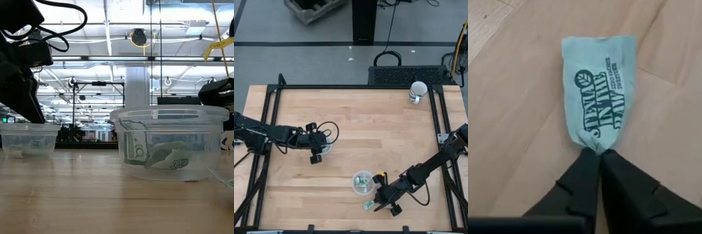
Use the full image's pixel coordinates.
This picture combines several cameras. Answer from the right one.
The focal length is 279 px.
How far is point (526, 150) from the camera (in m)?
0.11
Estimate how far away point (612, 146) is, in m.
0.11
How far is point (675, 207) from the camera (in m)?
0.06
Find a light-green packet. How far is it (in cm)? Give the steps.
Location: (599, 85)
Opposite edges: (563, 94), (633, 94)
Apparent size = 633 - 563 = 70 px
Physical size ~ 2.9 cm
Distance from the camera = focal length * physical size / apparent size = 279 * 2.9 / 70 = 11.6 cm
